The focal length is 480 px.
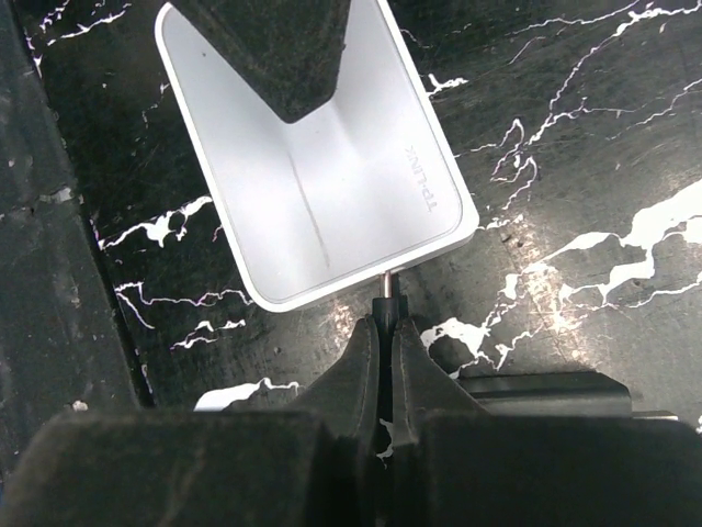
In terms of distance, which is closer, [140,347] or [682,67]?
[682,67]

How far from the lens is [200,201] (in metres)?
0.170

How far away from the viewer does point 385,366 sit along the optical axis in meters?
0.107

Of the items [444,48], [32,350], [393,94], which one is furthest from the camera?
[32,350]

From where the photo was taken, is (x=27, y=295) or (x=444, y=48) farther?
(x=27, y=295)

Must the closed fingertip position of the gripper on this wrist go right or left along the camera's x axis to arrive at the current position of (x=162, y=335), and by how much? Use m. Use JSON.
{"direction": "left", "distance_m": 0.070}

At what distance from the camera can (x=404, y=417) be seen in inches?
2.93

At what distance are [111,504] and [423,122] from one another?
0.120 metres

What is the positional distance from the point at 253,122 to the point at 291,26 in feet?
0.207

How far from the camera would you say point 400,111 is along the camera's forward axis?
0.441 ft

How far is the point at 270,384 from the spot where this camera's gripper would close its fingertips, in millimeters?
40

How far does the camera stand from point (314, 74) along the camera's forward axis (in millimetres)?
92

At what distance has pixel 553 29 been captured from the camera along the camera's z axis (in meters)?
0.149

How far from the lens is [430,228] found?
0.131 m

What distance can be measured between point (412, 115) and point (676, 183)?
8.5cm

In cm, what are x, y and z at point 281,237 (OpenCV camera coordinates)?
(-2.0, -0.7, 13.9)

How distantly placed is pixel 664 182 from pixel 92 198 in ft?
0.636

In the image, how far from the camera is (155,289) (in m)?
0.171

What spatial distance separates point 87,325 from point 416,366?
133mm

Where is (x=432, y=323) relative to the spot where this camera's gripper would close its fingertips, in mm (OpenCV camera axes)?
(21, 0, 2)

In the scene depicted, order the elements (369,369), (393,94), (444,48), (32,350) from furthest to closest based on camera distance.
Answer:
1. (32,350)
2. (444,48)
3. (393,94)
4. (369,369)

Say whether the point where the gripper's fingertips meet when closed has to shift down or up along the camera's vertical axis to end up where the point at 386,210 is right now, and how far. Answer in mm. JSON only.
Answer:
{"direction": "up", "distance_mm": 34}

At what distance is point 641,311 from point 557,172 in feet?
0.165

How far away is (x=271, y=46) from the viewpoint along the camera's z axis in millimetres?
86

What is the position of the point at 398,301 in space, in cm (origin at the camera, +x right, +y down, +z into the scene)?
(1.5, 1.1, 14.3)

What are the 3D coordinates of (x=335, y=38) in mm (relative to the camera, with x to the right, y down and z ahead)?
(-3, -41, 87)
